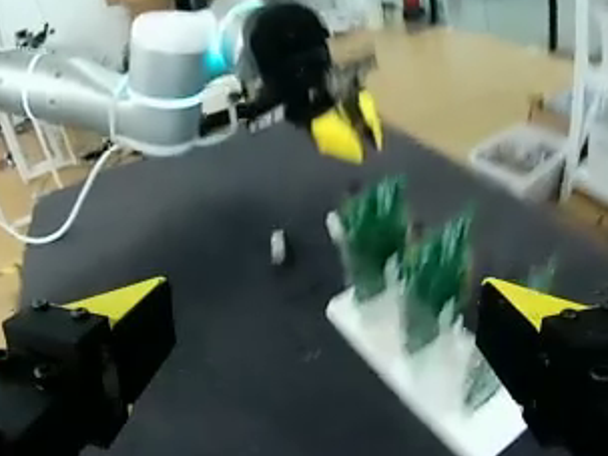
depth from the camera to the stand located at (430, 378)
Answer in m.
0.345m

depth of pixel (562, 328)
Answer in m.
0.071m

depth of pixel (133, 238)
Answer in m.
0.590m

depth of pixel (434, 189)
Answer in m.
0.570m

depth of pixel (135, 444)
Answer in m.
0.330m

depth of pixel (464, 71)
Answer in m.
2.771m

